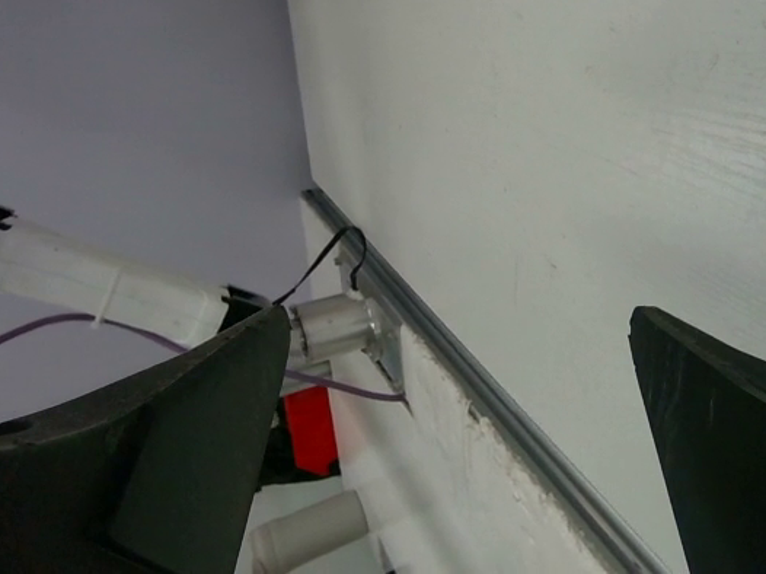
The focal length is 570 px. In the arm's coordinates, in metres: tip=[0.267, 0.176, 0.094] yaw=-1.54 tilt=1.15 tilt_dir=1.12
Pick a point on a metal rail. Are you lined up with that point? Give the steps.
Metal rail: pixel (610, 538)
Where the gripper would land if lowered straight down: (734, 240)
Offset right in the image ≈ -0.040 m
Offset up in the image ≈ -0.191 m
Image right, in the arm's axes = (cos(yaw), sin(yaw)) = (cos(-1.54), sin(-1.54)) = (0.031, -1.000)
Image up, in the arm's axes = (-sin(yaw), cos(yaw)) = (1.000, 0.031)
Move = offset right × image right + offset up × image up = -0.040 × (0.031, -1.000) + (-0.191) × (1.000, 0.031) = (-0.192, 0.034) m
Goal = tip + move = (0.267, 0.176) + (-0.192, 0.034) = (0.075, 0.210) m
Length of the move = √((-0.192)² + 0.034²) = 0.195 m
Lined up (within 0.02 m)? 0.195 ≥ 0.02, so no
